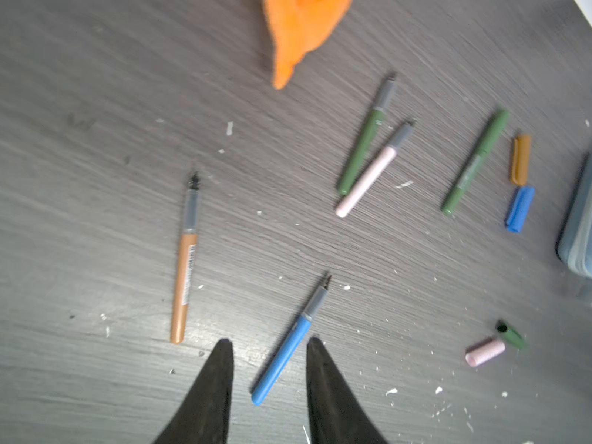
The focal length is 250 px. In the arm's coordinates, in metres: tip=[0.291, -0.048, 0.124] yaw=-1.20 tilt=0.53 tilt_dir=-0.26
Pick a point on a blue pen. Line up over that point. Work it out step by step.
Blue pen: pixel (287, 346)
Where the gripper would land: (217, 273)
Gap right in the picture: about 0.059 m
Gap up in the picture: about -0.065 m
Picture right, in the arm's axes = (cos(yaw), sin(yaw)) = (cos(-1.20), sin(-1.20)) = (0.362, -0.932)
Picture up, in the arm's axes = (-sin(yaw), cos(yaw)) = (0.932, 0.362)
Move = gap right * picture right + gap up * picture up = 0.059 * (0.362, -0.932) + (-0.065) * (0.932, 0.362) = (-0.039, -0.079) m
Goal = tip + move = (0.291, -0.048) + (-0.039, -0.079) = (0.252, -0.127) m
Length of the move = sqrt((-0.039)^2 + (-0.079)^2) = 0.088 m
Lined up to begin with (within 0.02 m)? 0.088 >= 0.02, so no
